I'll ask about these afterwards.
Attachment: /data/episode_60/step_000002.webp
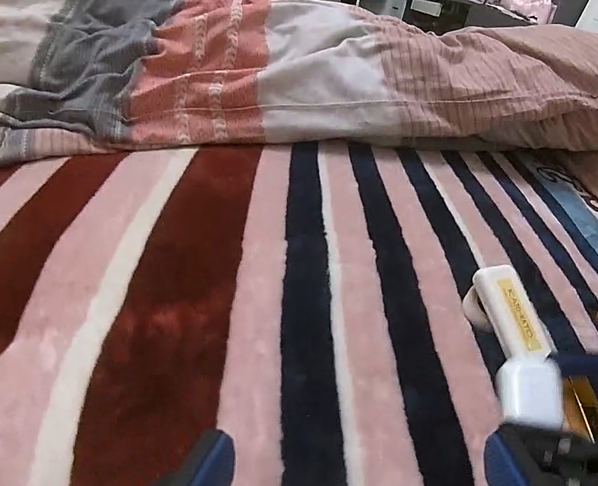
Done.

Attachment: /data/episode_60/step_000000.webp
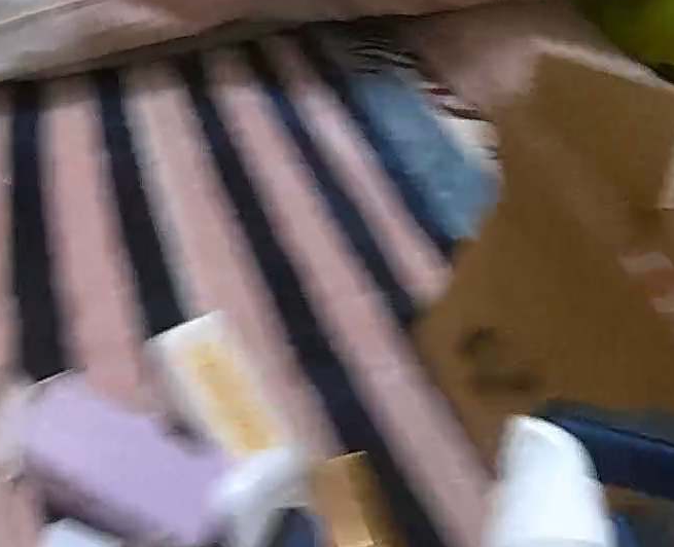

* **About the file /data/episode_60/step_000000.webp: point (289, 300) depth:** 35 cm
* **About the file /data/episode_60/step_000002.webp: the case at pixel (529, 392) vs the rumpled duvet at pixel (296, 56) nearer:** The case
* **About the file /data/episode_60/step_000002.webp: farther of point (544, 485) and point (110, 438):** Point (110, 438)
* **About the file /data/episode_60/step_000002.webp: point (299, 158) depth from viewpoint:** 46 cm
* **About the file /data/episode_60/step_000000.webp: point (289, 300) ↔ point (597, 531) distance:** 26 cm
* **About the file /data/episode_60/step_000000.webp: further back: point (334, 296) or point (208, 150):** Point (208, 150)
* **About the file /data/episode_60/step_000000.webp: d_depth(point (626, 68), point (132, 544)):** 42 cm
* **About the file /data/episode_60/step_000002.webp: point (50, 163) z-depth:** 40 cm
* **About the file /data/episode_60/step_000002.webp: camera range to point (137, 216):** 33 cm
